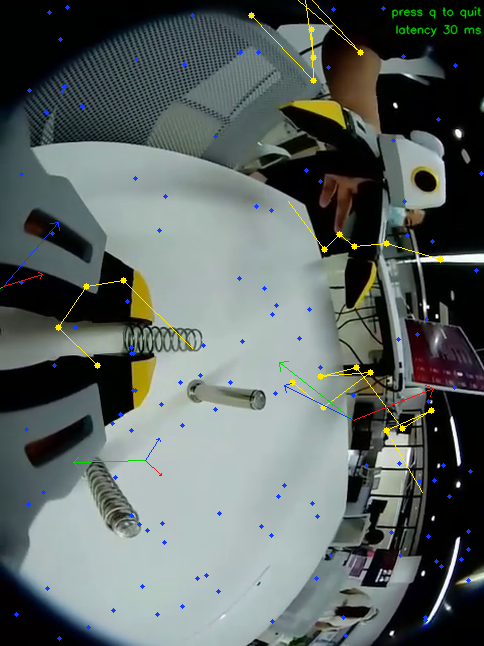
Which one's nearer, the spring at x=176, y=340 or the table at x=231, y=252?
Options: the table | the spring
the spring
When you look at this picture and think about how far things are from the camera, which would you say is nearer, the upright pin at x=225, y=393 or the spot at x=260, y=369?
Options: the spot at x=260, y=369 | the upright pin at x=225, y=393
the upright pin at x=225, y=393
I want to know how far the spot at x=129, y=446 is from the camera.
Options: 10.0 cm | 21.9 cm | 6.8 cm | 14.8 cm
10.0 cm
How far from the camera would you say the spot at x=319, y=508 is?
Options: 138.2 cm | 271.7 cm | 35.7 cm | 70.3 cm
35.7 cm
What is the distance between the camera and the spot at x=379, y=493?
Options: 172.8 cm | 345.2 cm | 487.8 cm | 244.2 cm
345.2 cm
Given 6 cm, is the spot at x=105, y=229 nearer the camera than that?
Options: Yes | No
No
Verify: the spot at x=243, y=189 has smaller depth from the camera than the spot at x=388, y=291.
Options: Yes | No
Yes
